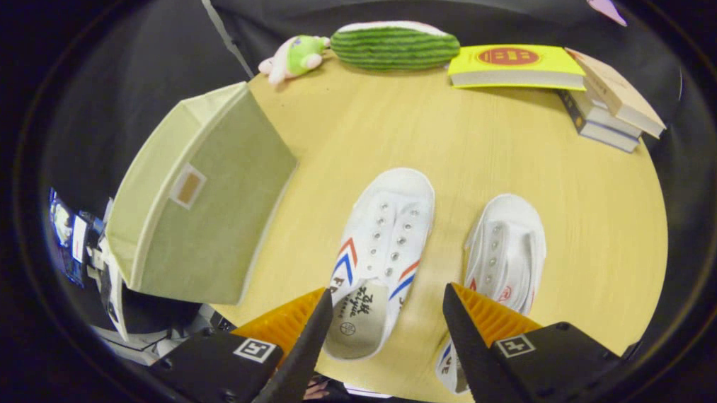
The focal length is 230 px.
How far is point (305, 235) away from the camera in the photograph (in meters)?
0.306

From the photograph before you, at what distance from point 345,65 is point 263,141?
0.396 meters

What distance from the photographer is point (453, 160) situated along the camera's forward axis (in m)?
0.293

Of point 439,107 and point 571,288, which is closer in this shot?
point 571,288

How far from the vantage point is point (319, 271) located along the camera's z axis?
27.6cm

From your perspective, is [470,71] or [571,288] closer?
[571,288]

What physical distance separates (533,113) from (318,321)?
1.484 ft

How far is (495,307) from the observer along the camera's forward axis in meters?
0.100

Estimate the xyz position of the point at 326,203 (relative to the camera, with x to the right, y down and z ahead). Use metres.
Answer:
(-0.044, 0.003, 0.319)

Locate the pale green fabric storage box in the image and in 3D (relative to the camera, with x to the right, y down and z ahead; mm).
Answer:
(205, 196), at (-166, -7, 212)

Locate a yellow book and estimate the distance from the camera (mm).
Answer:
(517, 67), 274 mm

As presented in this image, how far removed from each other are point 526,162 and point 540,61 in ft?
0.879

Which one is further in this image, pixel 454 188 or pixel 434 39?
pixel 434 39

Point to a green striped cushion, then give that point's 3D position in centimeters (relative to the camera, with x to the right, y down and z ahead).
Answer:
(395, 47), at (6.2, -35.4, 36.2)

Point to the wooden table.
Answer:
(460, 153)

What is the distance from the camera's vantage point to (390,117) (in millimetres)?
366

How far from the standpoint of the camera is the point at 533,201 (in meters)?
0.234

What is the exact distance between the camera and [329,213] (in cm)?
31.0

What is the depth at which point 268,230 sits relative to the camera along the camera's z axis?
12.85 inches

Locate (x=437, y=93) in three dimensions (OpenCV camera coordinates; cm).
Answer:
(14.0, -23.0, 36.7)

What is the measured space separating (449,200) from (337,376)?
292 mm
